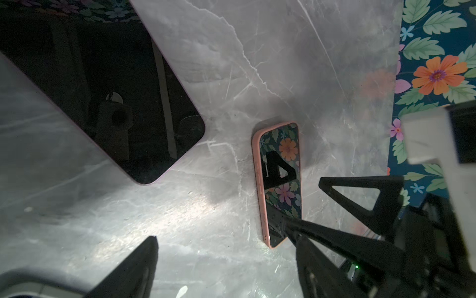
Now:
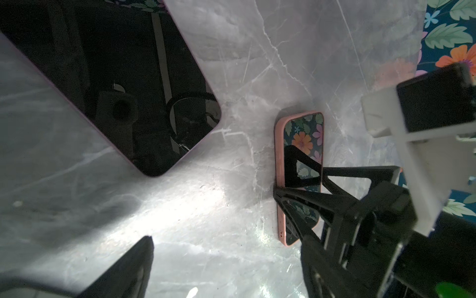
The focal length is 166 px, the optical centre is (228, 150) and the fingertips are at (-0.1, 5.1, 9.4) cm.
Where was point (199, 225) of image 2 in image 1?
[188, 227]
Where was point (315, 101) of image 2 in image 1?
[295, 112]
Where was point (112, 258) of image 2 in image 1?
[109, 257]
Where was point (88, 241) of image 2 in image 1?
[87, 241]
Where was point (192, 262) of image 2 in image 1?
[181, 261]
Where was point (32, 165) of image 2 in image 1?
[41, 176]
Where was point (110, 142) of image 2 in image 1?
[108, 155]
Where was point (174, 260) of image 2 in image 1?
[164, 259]
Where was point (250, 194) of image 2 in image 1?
[235, 198]
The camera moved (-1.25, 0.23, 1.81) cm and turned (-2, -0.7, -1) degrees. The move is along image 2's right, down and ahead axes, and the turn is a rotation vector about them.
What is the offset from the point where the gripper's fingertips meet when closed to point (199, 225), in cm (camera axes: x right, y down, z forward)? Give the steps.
Same point in image 1: (188, 227)
Lens distortion: small
Corrected for the turn = (188, 227) rotated by (2, 0.7, 1) degrees = (189, 219)
Shift in x = 189 - 199 = -10 px
Pixels from centre = 189 - 228 = -39 px
Depth = (focal length × move right - pixels from centre × move ahead) / shift = (166 × (-1.25) - (-39) × 1.81) / (-10) = (-207.5 - (-70.59)) / (-10) = -136.91 / (-10) = 13.7 cm
Right of the camera ≈ -2.4 cm
Down from the camera ≈ 5.8 cm
Offset = (right, down, depth) - fingertips = (-2.4, 5.8, 13.7) - (-0.1, 5.1, 9.4) = (-2.3, 0.7, 4.3) cm
If I closed now, would that point be between the fingertips? no
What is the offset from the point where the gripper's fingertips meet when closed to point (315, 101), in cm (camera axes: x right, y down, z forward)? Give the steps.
Same point in image 1: (295, 112)
Lens distortion: small, but non-square pixels can throw off triangulation
Depth by eye ≈ 20.5 cm
Right of the camera ≈ 10.9 cm
Down from the camera ≈ -5.7 cm
Offset = (right, down, depth) - fingertips = (10.9, -5.7, 20.5) - (-0.1, 5.1, 9.4) = (11.0, -10.8, 11.1) cm
If I closed now, would that point be between the fingertips? no
